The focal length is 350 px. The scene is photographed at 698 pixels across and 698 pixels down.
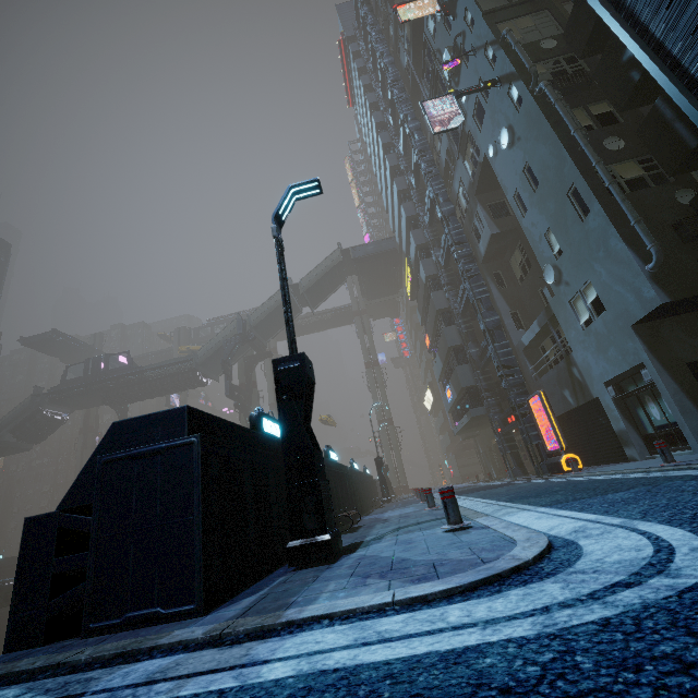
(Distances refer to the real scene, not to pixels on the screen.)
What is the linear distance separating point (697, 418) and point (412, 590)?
12066mm

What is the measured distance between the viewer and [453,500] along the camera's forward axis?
17.4 feet

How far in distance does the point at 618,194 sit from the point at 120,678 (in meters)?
14.4

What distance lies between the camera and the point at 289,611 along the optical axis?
8.69 ft

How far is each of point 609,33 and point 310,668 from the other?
61.0ft

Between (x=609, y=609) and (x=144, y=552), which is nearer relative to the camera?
(x=609, y=609)

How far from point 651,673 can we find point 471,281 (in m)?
20.1

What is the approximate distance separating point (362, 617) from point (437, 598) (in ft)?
1.74

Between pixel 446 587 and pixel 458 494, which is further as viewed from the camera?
pixel 458 494

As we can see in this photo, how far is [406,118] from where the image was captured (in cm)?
2598

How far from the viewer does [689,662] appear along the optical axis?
1165 millimetres

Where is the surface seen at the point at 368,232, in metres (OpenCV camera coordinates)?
(3.71, -22.59, 67.88)

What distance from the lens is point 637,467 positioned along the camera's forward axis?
9430 millimetres

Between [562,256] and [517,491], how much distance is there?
30.7ft

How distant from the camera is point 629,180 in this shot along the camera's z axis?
457 inches

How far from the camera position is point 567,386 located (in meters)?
15.8

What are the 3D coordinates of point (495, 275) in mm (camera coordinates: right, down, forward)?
(9529, -4782, 22672)

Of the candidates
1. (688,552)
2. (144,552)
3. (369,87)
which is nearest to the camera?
(688,552)

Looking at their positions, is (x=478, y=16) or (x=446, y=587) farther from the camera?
(x=478, y=16)

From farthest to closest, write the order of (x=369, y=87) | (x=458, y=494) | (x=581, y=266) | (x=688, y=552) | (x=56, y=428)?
(x=56, y=428), (x=369, y=87), (x=458, y=494), (x=581, y=266), (x=688, y=552)

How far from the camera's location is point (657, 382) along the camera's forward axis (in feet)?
34.9

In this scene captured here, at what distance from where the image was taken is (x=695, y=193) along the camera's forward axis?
10.5 meters

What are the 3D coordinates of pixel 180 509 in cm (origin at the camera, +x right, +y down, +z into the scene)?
(-169, 161, 349)
